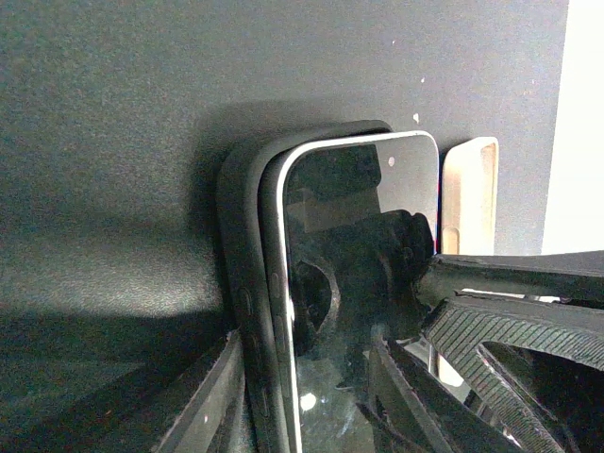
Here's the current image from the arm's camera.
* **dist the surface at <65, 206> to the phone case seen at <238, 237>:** 1.3 inches
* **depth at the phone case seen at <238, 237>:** 3.3 inches
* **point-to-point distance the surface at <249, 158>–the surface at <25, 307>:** 2.0 inches
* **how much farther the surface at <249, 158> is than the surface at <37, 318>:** 0.8 inches
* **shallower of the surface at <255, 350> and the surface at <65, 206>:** the surface at <65, 206>
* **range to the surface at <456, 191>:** 7.6 inches
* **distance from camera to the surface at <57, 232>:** 2.5 inches
